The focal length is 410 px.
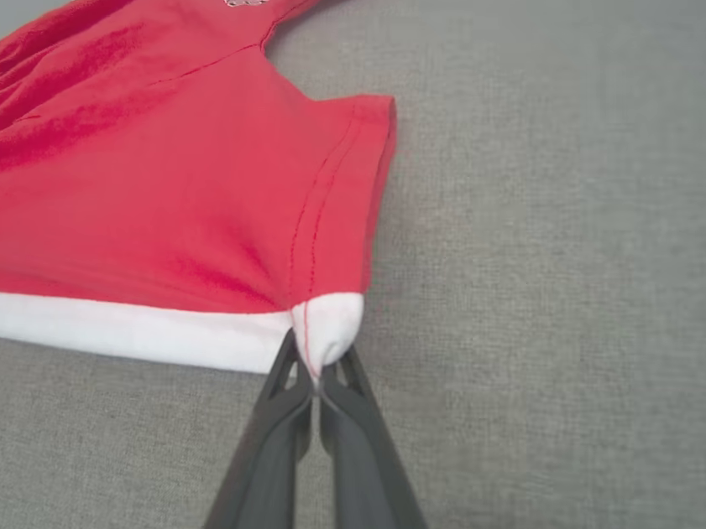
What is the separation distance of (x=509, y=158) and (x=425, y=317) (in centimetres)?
8.7

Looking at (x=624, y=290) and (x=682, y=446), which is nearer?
(x=682, y=446)

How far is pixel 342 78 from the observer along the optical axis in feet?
0.794

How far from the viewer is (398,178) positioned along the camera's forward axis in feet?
0.679

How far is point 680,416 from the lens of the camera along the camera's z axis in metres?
0.138

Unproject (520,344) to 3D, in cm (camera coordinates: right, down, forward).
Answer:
(6.1, 3.0, 15.7)

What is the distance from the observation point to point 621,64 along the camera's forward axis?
0.709 feet

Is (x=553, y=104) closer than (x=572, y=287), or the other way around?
(x=572, y=287)

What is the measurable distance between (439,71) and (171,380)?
0.692ft

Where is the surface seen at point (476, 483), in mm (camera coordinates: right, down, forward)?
(42, 75, 140)

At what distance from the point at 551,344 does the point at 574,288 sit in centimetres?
2.4

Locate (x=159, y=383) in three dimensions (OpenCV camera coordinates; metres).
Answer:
(-0.091, 0.056, 0.181)

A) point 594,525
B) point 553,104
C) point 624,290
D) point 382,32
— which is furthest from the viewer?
point 382,32

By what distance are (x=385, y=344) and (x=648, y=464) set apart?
0.093 m

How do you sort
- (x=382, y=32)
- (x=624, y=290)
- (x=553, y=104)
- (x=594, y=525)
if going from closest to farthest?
(x=594, y=525)
(x=624, y=290)
(x=553, y=104)
(x=382, y=32)

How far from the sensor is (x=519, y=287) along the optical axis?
168 mm

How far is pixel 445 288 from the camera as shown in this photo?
0.173 meters

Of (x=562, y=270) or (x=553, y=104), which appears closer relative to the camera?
(x=562, y=270)

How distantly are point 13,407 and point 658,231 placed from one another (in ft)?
1.024

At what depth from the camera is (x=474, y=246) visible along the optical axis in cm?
18.0

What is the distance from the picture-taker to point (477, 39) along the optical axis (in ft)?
0.790

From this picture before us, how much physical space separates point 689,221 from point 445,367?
10.9 centimetres

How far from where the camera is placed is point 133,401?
181 millimetres
